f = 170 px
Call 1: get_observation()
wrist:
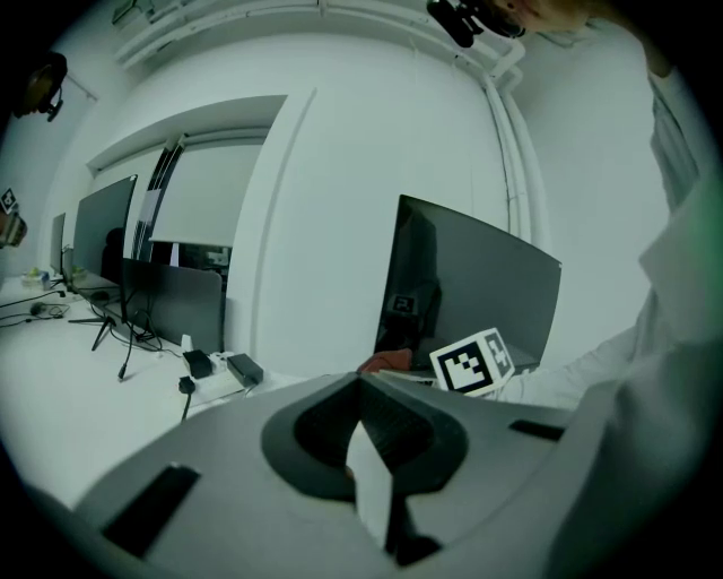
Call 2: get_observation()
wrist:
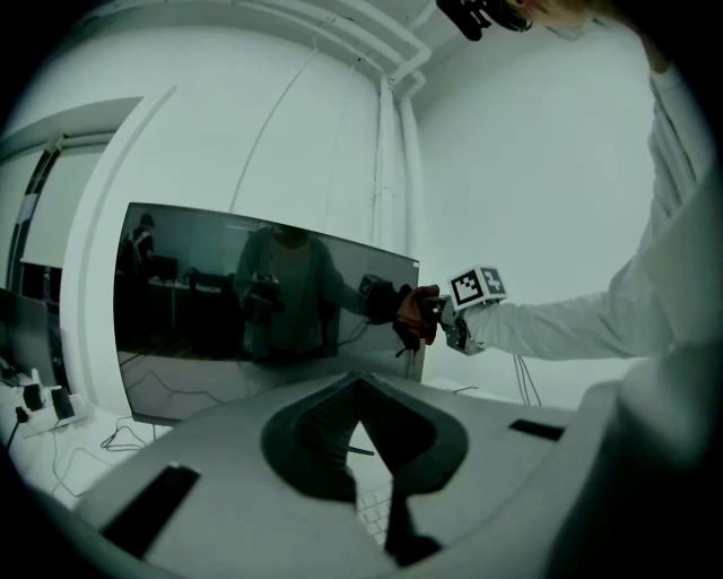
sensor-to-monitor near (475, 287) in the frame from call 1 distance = 33.1 centimetres
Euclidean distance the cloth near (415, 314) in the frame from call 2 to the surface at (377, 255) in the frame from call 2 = 16.6 centimetres
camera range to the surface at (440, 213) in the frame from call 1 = 30.7 centimetres
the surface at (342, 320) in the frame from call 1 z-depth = 53.9 centimetres
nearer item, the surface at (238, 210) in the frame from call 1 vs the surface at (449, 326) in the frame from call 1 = The surface at (449, 326) in the frame from call 1
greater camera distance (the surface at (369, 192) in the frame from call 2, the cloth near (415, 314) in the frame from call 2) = The surface at (369, 192) in the frame from call 2
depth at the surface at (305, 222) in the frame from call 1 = 51.2 centimetres
